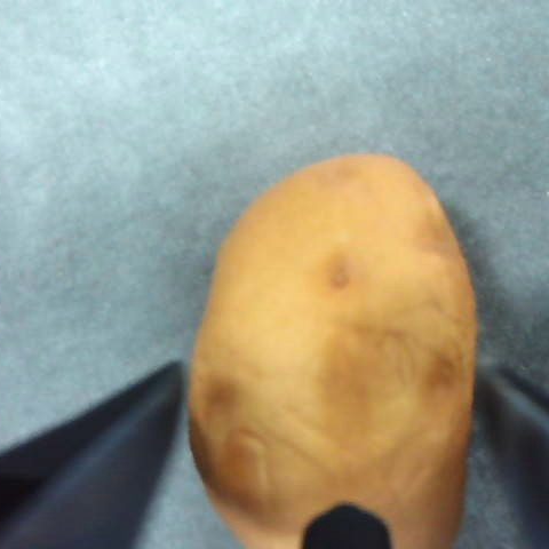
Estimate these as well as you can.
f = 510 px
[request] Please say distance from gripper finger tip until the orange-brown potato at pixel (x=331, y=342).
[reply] Approx. 0.048 m
